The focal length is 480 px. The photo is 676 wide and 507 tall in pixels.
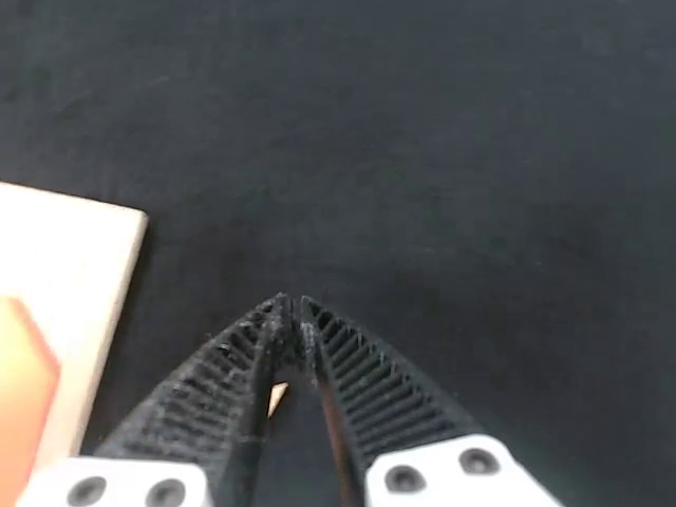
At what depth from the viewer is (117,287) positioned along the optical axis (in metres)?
0.171

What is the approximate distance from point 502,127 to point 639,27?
94 millimetres

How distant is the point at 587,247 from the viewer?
0.665ft

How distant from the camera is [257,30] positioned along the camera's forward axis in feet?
0.667

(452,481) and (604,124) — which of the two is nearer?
(452,481)

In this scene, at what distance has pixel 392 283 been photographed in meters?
0.188

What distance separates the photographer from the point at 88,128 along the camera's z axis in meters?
0.185

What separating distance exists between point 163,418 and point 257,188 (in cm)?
11.5

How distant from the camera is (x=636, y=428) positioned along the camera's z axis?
0.189 metres

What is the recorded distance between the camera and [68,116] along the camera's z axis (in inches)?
7.29

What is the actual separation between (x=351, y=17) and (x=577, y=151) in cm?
11.5

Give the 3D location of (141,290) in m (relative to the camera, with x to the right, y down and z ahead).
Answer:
(-0.069, 0.016, 0.175)

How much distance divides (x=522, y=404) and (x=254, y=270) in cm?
11.5

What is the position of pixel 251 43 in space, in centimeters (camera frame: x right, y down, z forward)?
(-3.4, -8.5, 20.2)

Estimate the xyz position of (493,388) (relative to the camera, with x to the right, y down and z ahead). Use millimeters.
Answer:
(62, 54, 184)

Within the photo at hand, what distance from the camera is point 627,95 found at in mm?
222

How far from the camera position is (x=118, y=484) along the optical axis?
7.2 cm

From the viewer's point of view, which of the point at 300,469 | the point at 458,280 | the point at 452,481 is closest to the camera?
the point at 452,481

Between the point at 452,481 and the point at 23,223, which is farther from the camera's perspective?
the point at 23,223

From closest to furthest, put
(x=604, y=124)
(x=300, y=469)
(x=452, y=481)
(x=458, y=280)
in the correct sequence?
(x=452, y=481)
(x=300, y=469)
(x=458, y=280)
(x=604, y=124)

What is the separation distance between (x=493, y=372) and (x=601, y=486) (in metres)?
0.058

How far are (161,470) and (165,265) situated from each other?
0.113 meters
